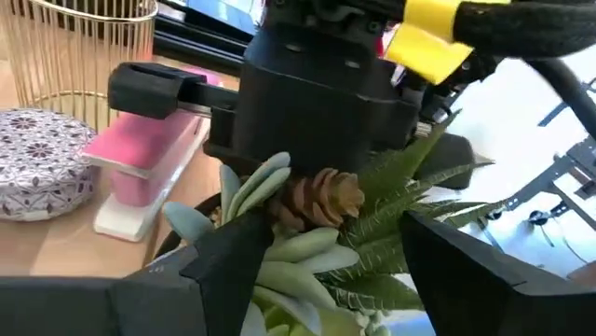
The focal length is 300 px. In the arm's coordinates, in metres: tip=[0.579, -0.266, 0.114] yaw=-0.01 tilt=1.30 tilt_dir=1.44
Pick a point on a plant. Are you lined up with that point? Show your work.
Plant: pixel (307, 232)
Spot straight below the gripper: (328, 223)
Offset right in the picture ≈ -0.008 m
Offset up in the picture ≈ -0.005 m
Picture right, in the arm's axes = (cos(yaw), sin(yaw)) = (cos(-0.01), sin(-0.01)) = (1.000, -0.010)
Picture up, in the arm's axes = (-sin(yaw), cos(yaw)) = (0.010, 1.000)
Move = offset right × picture right + offset up × picture up = -0.008 × (1.000, -0.010) + (-0.005) × (0.010, 1.000) = (-0.008, -0.005) m
Goal = tip + move = (0.579, -0.266) + (-0.008, -0.005) = (0.571, -0.271) m
Distance to move = √((-0.008)² + (-0.005)²) = 0.009 m
Lined up (within 0.02 m)? 0.009 < 0.02, so yes
